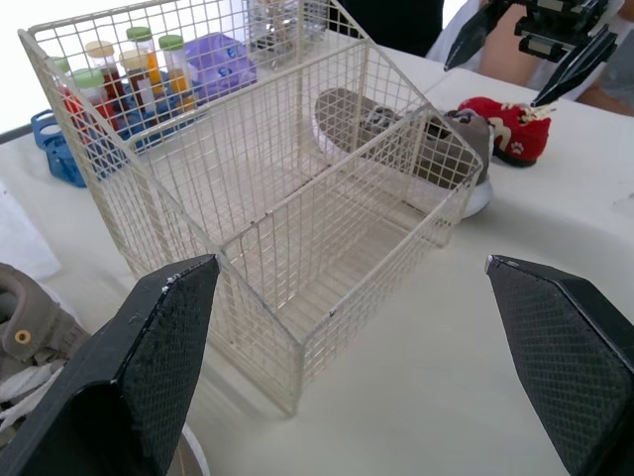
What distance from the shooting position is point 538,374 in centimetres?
7.9

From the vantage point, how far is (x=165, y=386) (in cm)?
6.8

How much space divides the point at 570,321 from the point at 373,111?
1.347ft

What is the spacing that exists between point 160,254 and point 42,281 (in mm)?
167

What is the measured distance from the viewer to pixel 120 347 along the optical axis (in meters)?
0.059

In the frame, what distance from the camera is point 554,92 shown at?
0.858ft

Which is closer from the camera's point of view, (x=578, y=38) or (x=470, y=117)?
(x=578, y=38)

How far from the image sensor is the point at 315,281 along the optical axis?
38.2 centimetres

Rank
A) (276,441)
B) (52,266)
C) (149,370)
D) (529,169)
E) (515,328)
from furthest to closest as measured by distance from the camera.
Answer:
(529,169), (52,266), (276,441), (515,328), (149,370)

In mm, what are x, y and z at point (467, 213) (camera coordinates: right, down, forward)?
(169, -26, 445)

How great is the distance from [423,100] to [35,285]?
34.8 centimetres

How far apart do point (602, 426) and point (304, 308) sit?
0.305 meters

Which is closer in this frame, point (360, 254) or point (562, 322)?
point (562, 322)

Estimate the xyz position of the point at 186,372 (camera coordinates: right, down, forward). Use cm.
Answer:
(-2.6, 2.7, 7.7)

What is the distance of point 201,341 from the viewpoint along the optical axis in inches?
3.38

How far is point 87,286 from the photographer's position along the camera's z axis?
364 mm

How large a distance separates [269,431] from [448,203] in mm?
231

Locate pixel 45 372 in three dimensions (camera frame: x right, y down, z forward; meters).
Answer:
(-0.168, 0.084, 0.238)

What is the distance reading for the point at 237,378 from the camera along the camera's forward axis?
12.15 inches

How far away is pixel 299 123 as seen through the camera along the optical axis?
457 millimetres

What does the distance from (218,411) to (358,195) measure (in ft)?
0.909

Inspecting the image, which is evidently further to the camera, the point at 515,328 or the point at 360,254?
the point at 360,254

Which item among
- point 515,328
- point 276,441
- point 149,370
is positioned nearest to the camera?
point 149,370
